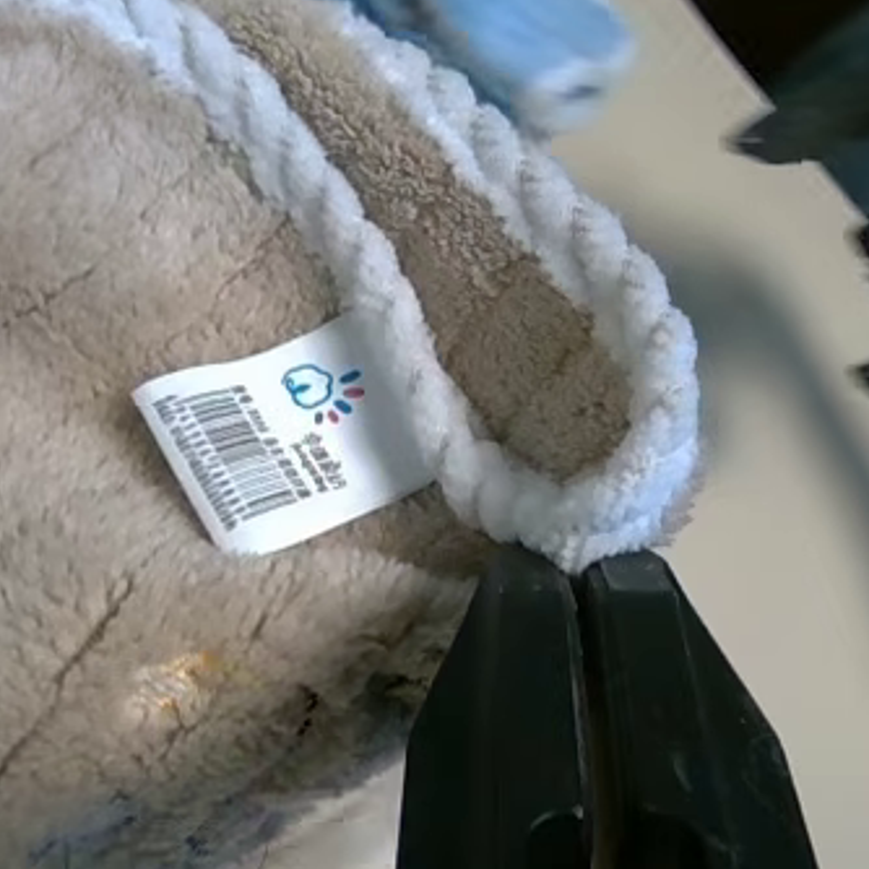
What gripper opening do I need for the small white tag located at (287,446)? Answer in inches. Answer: about 1.5 in
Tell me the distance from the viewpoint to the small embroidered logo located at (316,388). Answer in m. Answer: about 0.175 m
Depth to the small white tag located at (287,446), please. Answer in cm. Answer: about 17.3 cm
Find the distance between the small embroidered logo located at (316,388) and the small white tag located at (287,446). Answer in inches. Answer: about 0.4 in
